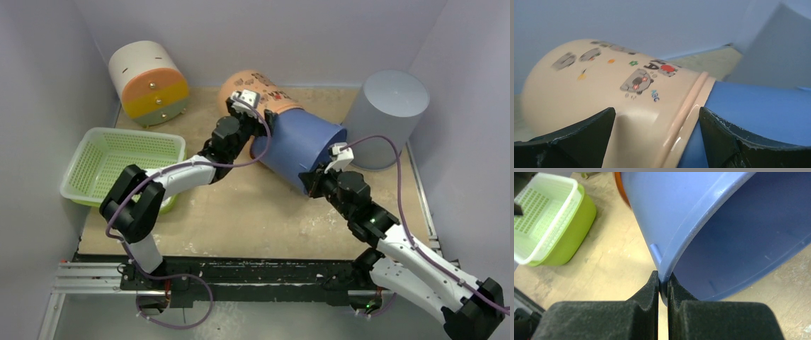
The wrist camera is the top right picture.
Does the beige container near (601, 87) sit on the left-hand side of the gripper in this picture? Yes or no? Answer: yes
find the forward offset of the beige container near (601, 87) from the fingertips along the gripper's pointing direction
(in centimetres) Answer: Estimated 2.8 cm.
